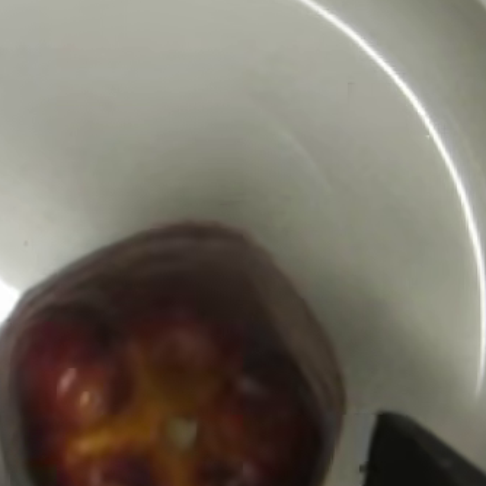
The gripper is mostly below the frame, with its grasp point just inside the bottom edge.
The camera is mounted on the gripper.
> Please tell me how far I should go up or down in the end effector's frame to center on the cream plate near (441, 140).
4.0 centimeters up
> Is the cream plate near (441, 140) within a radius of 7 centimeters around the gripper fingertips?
No
